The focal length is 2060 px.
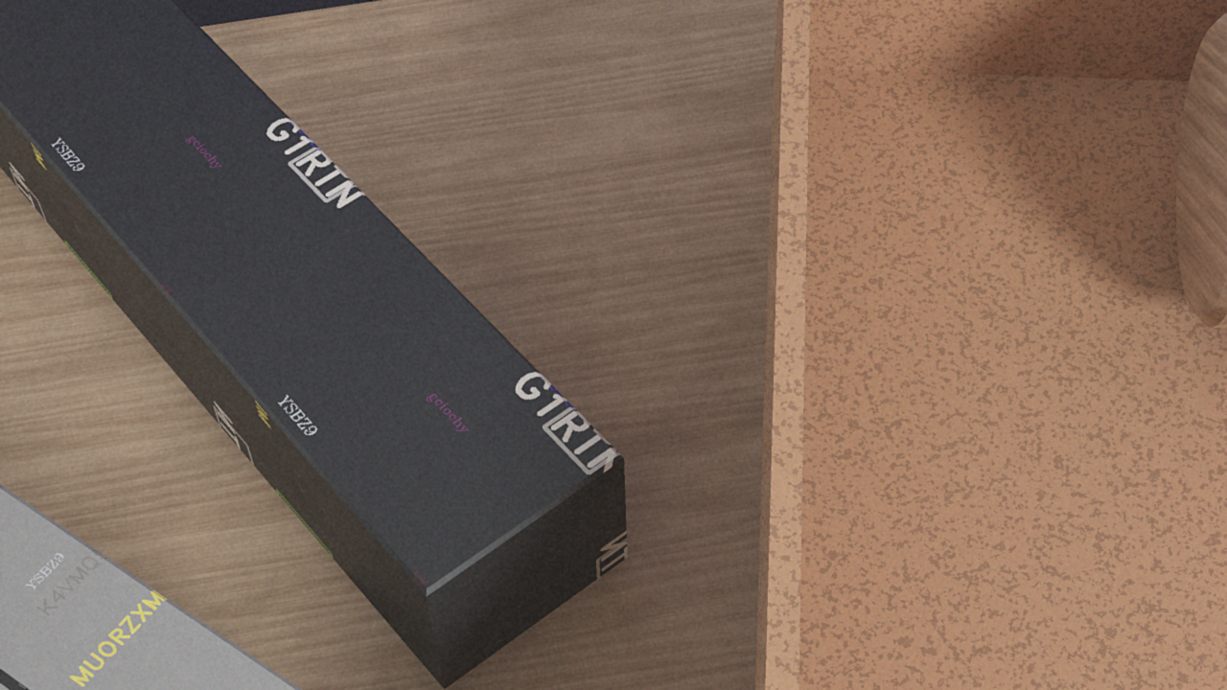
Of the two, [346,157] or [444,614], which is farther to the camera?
[346,157]

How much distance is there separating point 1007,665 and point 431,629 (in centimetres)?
10.7

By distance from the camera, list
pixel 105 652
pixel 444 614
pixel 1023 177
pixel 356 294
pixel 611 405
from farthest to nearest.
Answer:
pixel 1023 177, pixel 611 405, pixel 356 294, pixel 444 614, pixel 105 652

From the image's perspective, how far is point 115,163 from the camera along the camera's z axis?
414 millimetres

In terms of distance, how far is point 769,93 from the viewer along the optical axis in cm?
47.1

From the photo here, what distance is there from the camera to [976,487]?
0.40m

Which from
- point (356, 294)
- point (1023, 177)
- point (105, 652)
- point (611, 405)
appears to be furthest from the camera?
point (1023, 177)

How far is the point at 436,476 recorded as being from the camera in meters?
0.37

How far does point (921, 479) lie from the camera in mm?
405

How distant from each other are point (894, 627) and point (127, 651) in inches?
5.77

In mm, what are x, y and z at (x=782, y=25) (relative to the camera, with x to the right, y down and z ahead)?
(32, -60, 385)

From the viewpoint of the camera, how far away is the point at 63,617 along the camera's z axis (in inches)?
12.45

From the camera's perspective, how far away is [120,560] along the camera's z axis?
0.40 metres

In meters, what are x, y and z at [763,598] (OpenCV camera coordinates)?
(0.025, 0.042, 0.341)

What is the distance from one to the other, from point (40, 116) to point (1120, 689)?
0.790 ft

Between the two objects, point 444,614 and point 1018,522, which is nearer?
point 444,614

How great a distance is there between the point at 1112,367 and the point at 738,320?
7.7 centimetres

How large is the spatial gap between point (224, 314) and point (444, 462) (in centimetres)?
5.5

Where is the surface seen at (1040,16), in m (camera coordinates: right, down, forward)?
(0.094, -0.072, 0.453)

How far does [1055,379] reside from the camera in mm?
419

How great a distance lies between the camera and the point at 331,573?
0.40 meters

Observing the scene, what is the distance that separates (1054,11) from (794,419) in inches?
6.47
